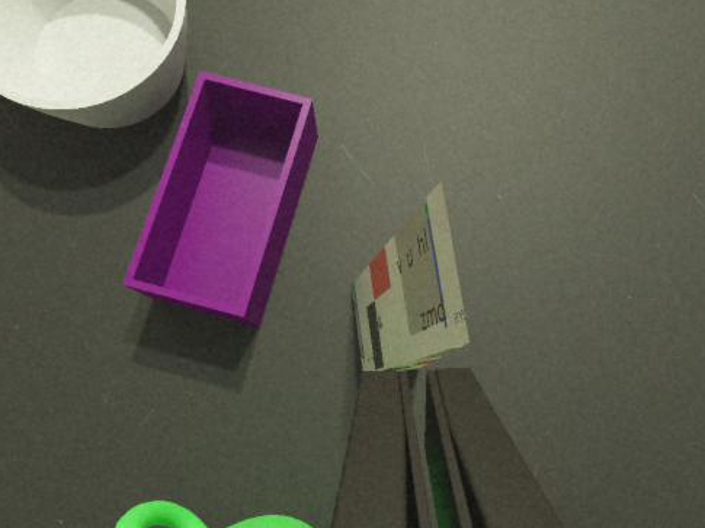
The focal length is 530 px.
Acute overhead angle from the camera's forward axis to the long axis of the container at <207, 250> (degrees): 18
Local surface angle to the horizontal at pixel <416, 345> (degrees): 77
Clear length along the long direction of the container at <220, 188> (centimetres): 11
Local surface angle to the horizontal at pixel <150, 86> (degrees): 74
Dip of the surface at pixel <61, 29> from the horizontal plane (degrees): 0
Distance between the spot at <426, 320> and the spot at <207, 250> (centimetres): 16
